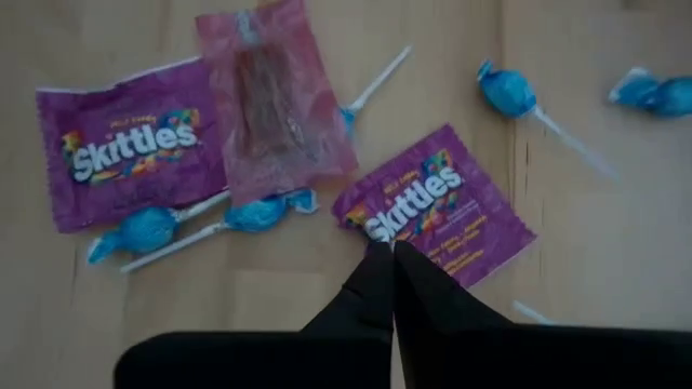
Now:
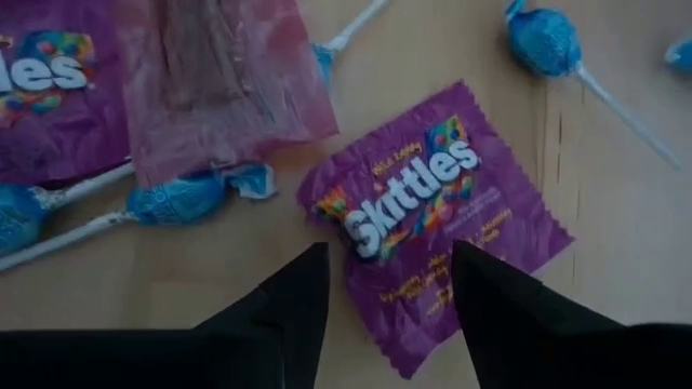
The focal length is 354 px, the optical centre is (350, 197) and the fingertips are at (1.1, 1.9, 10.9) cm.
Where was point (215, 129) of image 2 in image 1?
[280, 168]
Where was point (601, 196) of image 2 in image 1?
[560, 203]
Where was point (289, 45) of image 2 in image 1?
[325, 111]
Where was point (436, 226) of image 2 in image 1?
[430, 228]
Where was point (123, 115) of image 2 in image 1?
[221, 160]
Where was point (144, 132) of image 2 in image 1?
[235, 171]
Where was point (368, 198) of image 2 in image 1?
[381, 210]
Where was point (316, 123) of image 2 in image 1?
[344, 162]
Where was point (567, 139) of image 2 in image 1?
[532, 162]
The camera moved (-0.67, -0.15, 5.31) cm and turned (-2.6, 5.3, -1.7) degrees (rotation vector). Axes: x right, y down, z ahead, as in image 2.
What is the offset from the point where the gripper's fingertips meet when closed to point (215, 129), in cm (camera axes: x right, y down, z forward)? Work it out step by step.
Same point in image 1: (280, 168)
Lens distortion: small
Corrected for the turn = (280, 168) rotated by (2.6, -5.3, 1.7) degrees = (246, 148)
Parallax in x = 246 - 215 = 31 px
Pixels from centre = 246 - 350 = -104 px
Depth = (focal length * move right - pixels from centre * move ahead) / parallax = (354 * (-0.67) - (-104) * 5.31) / 31 = (-237.18 - (-552.24)) / 31 = 315.06 / 31 = 10.2 cm
Right of the camera = (x - centre x) * depth / focal length = (215 - 350) * 10.2 / 354 = -3.9 cm
Down from the camera = (y - centre y) * depth / focal length = (129 - 197) * 10.2 / 354 = -2.0 cm
Offset = (right, down, depth) - fingertips = (-3.9, -2.0, 10.2) - (1.1, 1.9, 10.9) = (-5.0, -3.9, -0.7) cm
Would the fingertips close on that exact spot? no
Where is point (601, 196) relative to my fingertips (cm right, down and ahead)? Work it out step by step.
Same point in image 1: (560, 203)
Lens distortion: small
Corrected for the turn = (560, 203) rotated by (2.6, -5.3, 1.7) degrees = (518, 192)
Parallax in x = 518 - 601 = -83 px
Pixels from centre = 518 - 350 = 168 px
Depth = (focal length * move right - pixels from centre * move ahead) / parallax = (354 * (-0.67) - 168 * 5.31) / (-83) = (-237.18 - 892.08) / (-83) = -1129.26 / (-83) = 13.6 cm
Right of the camera ≈ 9.8 cm
Down from the camera ≈ -0.1 cm
Offset = (right, down, depth) - fingertips = (9.8, -0.1, 13.6) - (1.1, 1.9, 10.9) = (8.7, -2.0, 2.7) cm
Would the fingertips close on that exact spot? no
